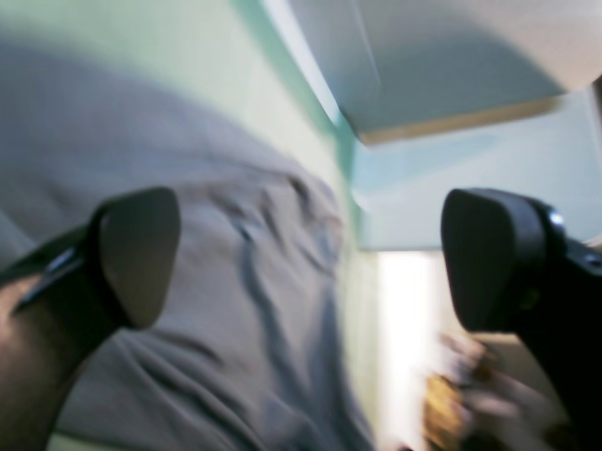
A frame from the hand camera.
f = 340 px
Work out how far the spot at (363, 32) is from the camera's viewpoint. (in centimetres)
Looks like 55.7 cm.
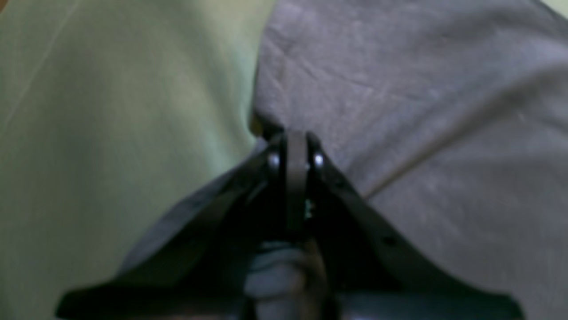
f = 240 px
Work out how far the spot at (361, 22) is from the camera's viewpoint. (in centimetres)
Looks like 13.9 cm.
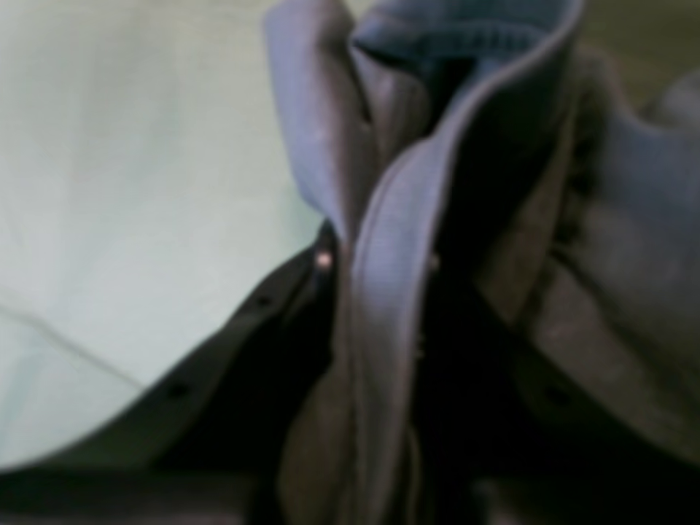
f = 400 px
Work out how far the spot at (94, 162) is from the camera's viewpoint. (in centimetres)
Looks like 21.8 cm.
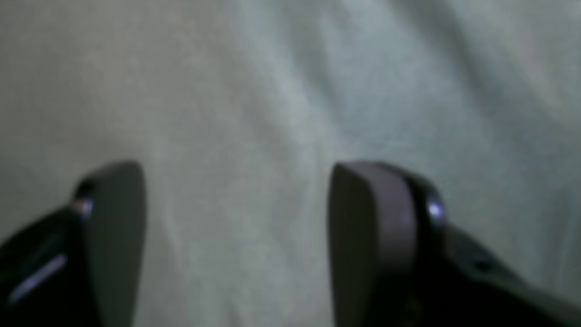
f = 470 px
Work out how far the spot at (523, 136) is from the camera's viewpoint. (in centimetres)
Looks like 18.8 cm.
